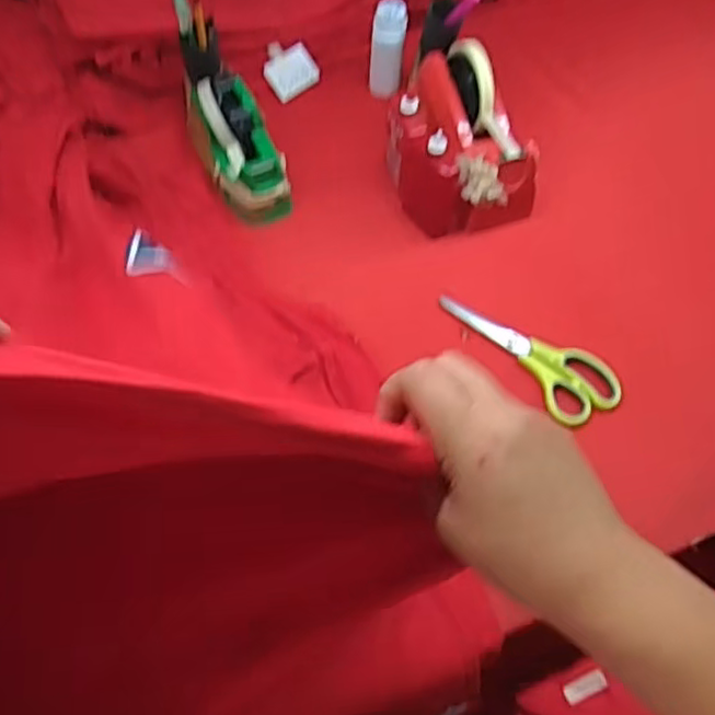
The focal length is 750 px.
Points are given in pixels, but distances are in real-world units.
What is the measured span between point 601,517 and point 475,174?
464 mm

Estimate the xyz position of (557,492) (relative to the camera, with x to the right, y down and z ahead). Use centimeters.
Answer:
(9.1, 6.1, 34.2)

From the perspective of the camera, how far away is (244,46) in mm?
873

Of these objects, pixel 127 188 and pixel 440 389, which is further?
pixel 127 188

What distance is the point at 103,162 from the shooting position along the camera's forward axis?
74.4cm

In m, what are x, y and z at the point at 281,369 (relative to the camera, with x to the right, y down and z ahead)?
(-0.062, 0.010, 0.609)

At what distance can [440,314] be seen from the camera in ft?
2.42

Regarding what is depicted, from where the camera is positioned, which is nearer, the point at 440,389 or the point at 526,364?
the point at 440,389

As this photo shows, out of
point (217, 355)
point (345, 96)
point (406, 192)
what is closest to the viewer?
point (217, 355)

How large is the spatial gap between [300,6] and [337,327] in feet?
1.40

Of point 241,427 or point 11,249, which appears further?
point 11,249

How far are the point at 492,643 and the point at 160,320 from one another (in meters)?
0.36

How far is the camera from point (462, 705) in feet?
2.02

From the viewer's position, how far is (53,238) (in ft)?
2.30

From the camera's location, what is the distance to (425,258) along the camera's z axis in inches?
30.55

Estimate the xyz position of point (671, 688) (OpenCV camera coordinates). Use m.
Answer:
(0.133, 0.140, 0.320)

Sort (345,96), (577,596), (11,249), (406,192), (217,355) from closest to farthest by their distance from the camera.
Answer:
1. (577,596)
2. (217,355)
3. (11,249)
4. (406,192)
5. (345,96)

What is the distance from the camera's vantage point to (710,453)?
0.69 m

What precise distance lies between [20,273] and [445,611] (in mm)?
469

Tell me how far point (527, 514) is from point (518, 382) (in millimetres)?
375

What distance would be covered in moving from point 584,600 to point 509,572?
34mm

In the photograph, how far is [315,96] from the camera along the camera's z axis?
888mm

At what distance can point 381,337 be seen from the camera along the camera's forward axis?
72.8cm
